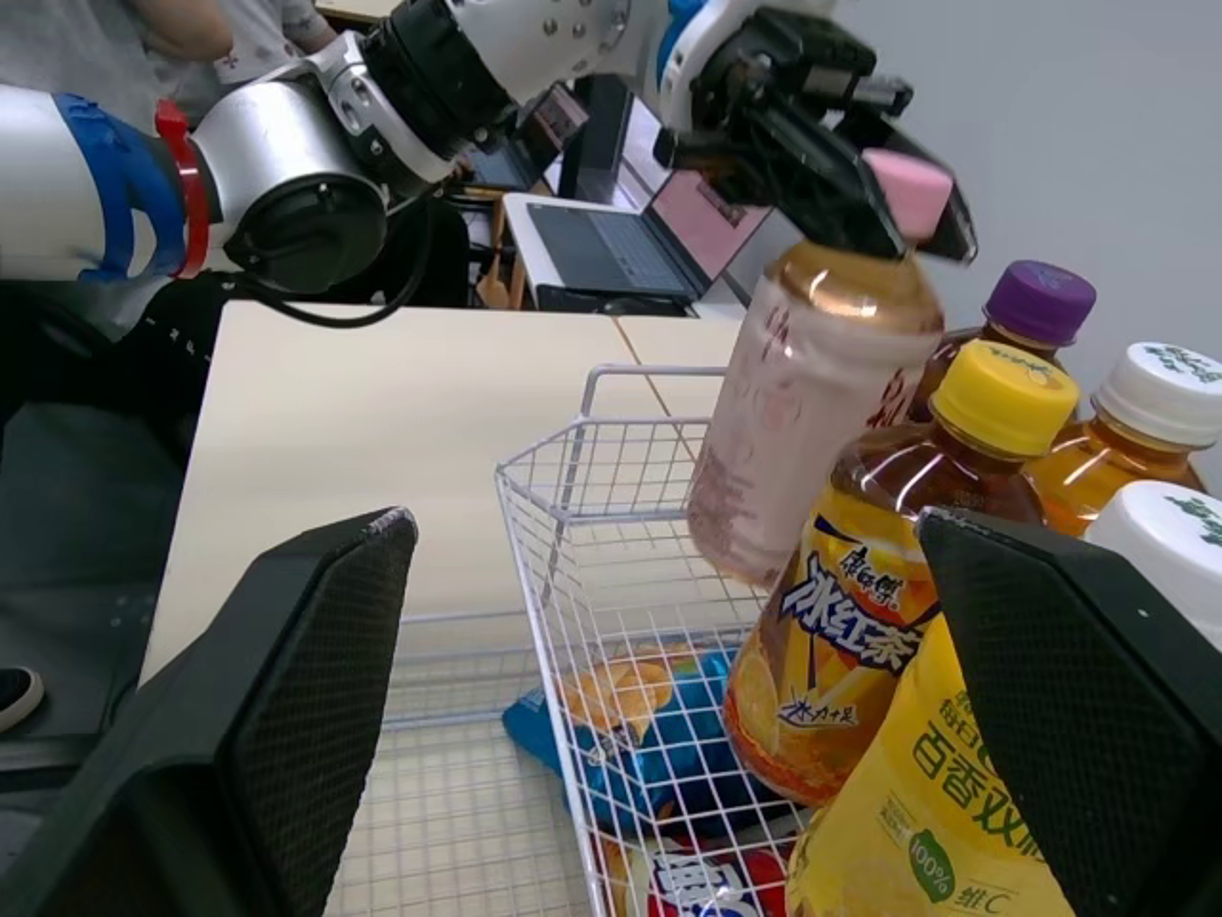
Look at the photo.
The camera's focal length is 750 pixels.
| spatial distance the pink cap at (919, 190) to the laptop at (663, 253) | 108.8 cm |
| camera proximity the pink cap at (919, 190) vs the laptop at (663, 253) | The pink cap |
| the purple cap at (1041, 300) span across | 3.0 cm |
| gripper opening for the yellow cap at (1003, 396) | 2.8 cm |
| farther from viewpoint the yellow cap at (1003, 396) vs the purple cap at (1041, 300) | The purple cap |
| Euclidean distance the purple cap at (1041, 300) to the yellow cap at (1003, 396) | 8.3 cm |
